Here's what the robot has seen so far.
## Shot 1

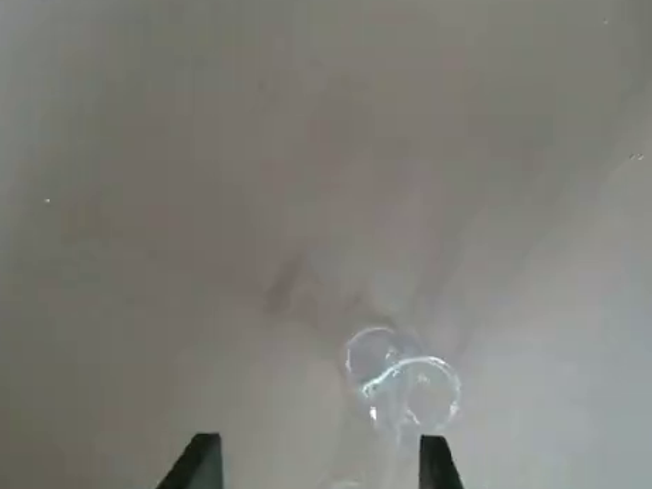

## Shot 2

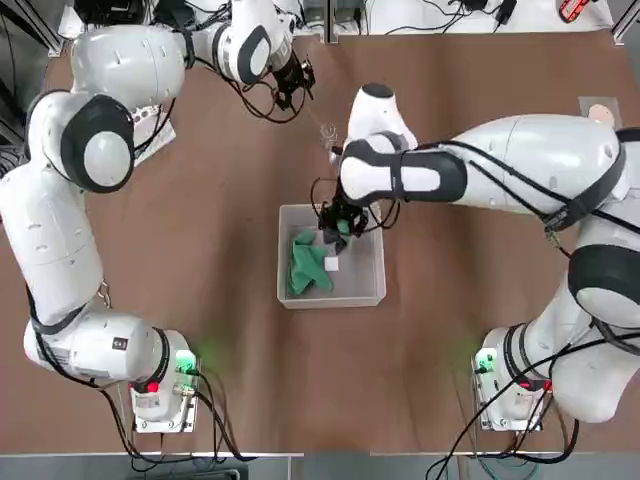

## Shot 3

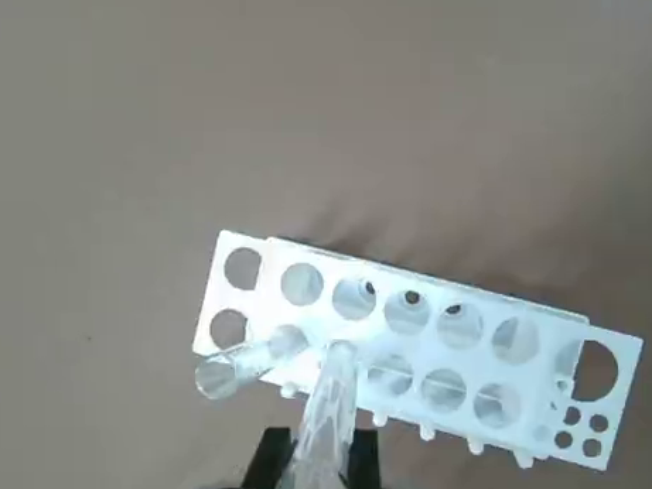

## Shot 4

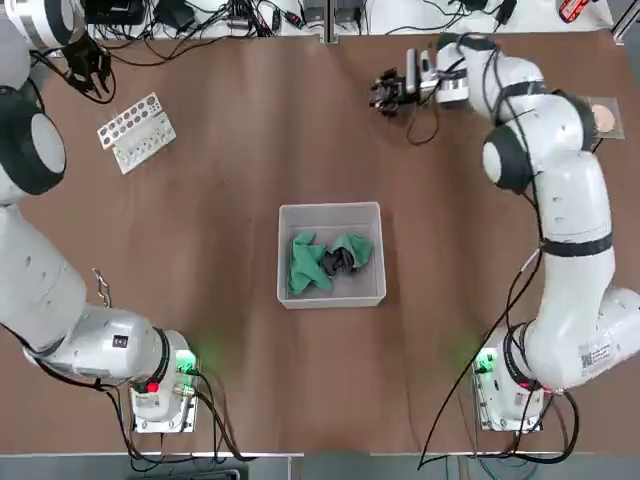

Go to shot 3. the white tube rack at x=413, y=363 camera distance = 0.27 metres
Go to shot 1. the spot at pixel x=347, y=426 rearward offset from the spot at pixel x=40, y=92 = 0.07 metres
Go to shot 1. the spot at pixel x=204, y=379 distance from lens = 0.30 metres
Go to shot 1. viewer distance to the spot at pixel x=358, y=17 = 0.28 metres
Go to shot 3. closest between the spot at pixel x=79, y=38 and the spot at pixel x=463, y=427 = the spot at pixel x=463, y=427
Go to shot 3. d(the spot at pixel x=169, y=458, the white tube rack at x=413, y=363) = 0.23 metres
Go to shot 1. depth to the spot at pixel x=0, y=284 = 0.27 metres
